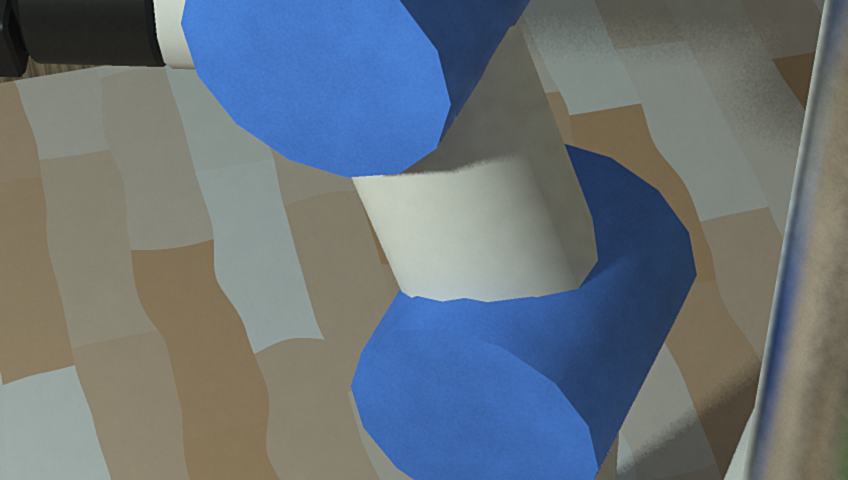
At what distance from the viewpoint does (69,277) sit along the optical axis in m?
1.01

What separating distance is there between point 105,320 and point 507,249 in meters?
0.31

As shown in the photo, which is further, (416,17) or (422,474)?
(422,474)

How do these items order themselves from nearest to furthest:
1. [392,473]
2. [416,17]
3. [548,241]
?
[416,17], [548,241], [392,473]

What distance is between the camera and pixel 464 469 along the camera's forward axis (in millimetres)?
767

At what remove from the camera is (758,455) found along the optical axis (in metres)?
0.69

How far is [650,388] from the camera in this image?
0.97 meters

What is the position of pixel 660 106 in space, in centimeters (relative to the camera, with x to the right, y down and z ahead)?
(9.9, -5.6, 108.2)

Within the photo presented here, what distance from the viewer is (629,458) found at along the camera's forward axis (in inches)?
37.31

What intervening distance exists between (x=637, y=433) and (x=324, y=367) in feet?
0.40

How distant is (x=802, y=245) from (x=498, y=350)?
12.3 centimetres

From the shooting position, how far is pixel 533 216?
72.5 centimetres

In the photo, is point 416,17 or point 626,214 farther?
point 626,214

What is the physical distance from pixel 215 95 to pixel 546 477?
0.496ft

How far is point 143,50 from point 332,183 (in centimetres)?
25.4

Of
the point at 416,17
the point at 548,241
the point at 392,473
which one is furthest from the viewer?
the point at 392,473

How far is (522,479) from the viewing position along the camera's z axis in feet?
2.49

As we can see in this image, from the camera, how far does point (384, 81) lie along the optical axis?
670 mm

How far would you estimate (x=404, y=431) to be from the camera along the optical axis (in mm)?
766

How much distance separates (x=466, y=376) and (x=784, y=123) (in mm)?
374

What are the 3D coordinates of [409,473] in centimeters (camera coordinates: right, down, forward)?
(-0.4, 7.0, 77.9)

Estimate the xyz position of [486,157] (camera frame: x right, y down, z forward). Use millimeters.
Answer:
(17, -23, 709)

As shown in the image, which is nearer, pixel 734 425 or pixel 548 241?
pixel 548 241
